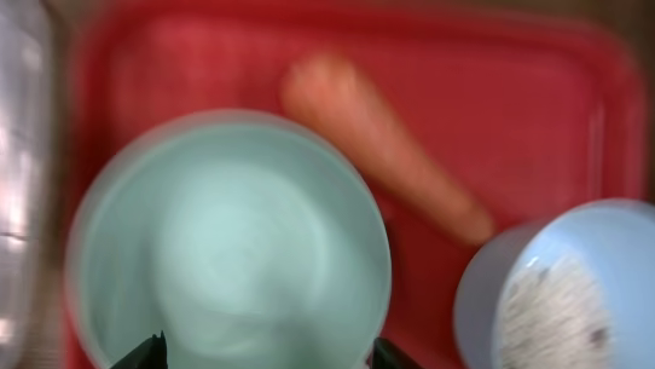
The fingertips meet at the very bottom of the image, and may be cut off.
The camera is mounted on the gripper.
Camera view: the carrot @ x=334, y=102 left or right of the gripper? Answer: Right!
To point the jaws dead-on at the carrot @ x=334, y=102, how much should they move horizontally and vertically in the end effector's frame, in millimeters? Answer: It's 27 millimeters right and 43 millimeters up in the gripper's frame.
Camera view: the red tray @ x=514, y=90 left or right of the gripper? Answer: Right!
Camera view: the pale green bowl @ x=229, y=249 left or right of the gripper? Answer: Left!
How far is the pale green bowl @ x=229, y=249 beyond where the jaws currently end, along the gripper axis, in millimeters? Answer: Approx. 96 millimeters.
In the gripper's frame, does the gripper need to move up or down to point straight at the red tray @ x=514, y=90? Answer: The gripper should go up.
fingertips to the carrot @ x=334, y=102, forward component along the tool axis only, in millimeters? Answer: It's 102 millimeters.
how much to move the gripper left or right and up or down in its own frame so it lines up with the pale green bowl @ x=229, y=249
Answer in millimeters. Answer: It's 20 millimeters left and 26 millimeters down.
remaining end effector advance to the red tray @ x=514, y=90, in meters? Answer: The red tray @ x=514, y=90 is 0.160 meters ahead.
